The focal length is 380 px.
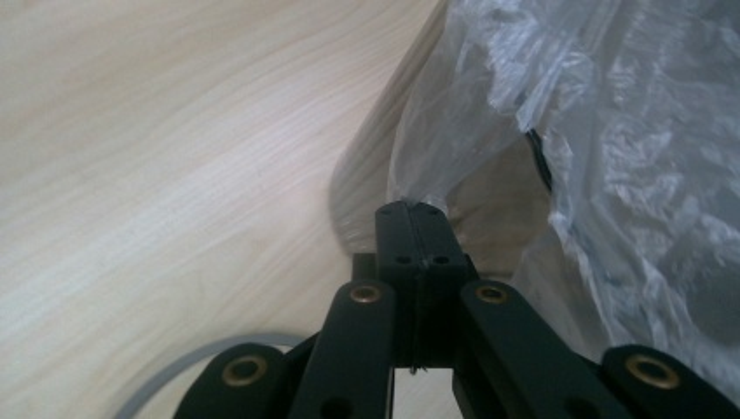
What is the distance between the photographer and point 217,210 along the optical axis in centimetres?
30.0

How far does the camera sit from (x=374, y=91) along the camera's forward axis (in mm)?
367

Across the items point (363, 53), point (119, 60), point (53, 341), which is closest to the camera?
point (53, 341)

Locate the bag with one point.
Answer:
(601, 157)

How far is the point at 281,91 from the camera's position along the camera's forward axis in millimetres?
335

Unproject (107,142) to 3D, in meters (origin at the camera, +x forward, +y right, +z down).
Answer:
(0.282, -0.196, -0.050)

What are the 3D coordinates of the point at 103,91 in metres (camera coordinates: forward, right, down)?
(0.287, -0.203, -0.090)

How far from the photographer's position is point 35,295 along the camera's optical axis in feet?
0.827

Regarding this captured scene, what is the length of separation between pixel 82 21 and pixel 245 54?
12.0 centimetres

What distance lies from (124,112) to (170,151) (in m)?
0.044

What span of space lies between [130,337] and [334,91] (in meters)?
0.258

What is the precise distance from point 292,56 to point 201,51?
0.251 feet

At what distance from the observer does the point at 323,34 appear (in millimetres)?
359

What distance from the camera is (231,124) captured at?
315mm

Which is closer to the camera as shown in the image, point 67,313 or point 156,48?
point 67,313

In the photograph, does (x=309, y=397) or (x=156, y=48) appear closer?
(x=309, y=397)

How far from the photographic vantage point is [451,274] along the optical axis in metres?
0.080

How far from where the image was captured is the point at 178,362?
273 mm
